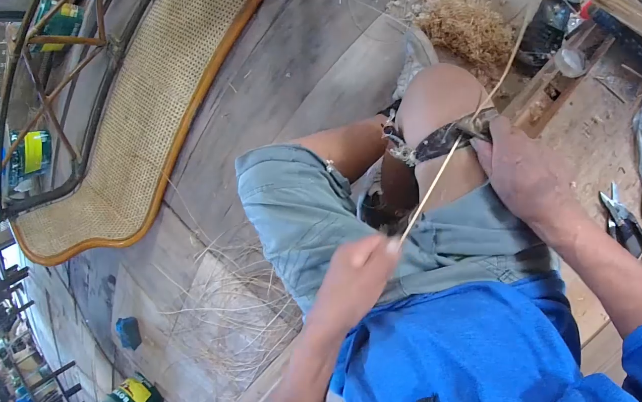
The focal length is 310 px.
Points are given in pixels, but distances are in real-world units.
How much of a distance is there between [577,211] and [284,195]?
0.356m

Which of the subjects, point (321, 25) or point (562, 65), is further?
point (321, 25)

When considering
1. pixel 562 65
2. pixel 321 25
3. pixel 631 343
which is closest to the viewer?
pixel 631 343

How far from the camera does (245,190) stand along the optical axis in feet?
1.474

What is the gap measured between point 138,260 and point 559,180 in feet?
4.415

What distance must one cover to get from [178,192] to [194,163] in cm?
12.0

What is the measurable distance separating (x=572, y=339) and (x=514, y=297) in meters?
0.126

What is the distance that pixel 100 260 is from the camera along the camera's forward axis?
1271 mm

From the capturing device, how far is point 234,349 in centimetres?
100.8

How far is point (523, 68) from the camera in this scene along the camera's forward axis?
1.880 feet

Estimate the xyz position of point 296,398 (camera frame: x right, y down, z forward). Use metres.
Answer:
(-0.036, 0.212, 0.290)

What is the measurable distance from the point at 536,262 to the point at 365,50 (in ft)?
2.079

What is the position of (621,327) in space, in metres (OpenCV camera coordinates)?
(0.289, 0.116, 0.175)

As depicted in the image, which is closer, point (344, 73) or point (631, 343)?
point (631, 343)

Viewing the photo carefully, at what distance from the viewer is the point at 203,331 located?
1042 millimetres

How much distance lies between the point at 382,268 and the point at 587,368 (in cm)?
48.8

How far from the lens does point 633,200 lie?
0.317 meters

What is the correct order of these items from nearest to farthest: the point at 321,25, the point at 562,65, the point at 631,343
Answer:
the point at 631,343
the point at 562,65
the point at 321,25

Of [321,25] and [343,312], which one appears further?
[321,25]

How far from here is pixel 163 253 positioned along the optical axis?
103.1 centimetres

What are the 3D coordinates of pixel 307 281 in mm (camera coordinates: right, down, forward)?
(-20, 108, 410)

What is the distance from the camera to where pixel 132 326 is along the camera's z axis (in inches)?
44.77

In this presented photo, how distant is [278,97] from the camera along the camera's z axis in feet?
2.604
